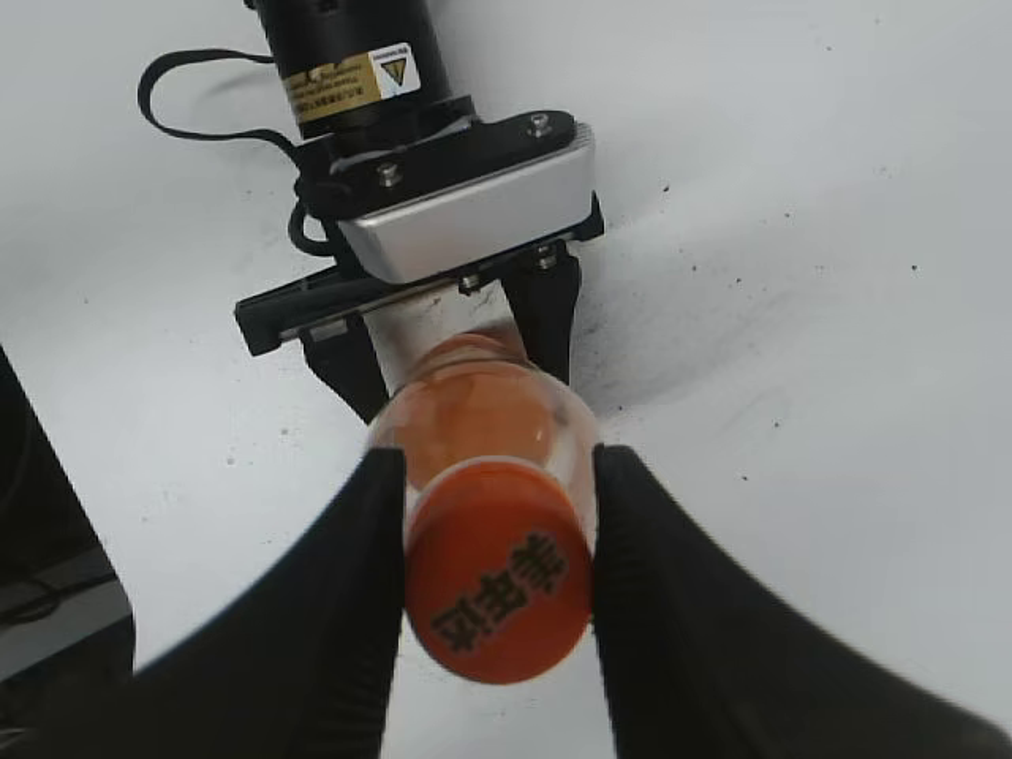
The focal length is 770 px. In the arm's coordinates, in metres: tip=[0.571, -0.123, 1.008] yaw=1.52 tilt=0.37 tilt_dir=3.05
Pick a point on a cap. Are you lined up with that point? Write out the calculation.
Cap: pixel (502, 589)
Going straight down, the gripper lands at: (502, 513)
Error right in the image ≈ -0.001 m
Error up in the image ≈ -0.006 m
Image right, in the arm's axes = (cos(yaw), sin(yaw)) = (cos(1.52), sin(1.52)) = (0.051, 0.999)
Image up, in the arm's axes = (-sin(yaw), cos(yaw)) = (-0.999, 0.051)
Move = error right × image right + error up × image up = -0.001 × (0.051, 0.999) + (-0.006) × (-0.999, 0.051) = (0.006, -0.001) m
New position = tip + move = (0.571, -0.123) + (0.006, -0.001) = (0.577, -0.124) m
Length of the move = √(0.006² + (-0.001)²) = 0.006 m
Lined up (within 0.02 m)? 0.006 < 0.02, so yes
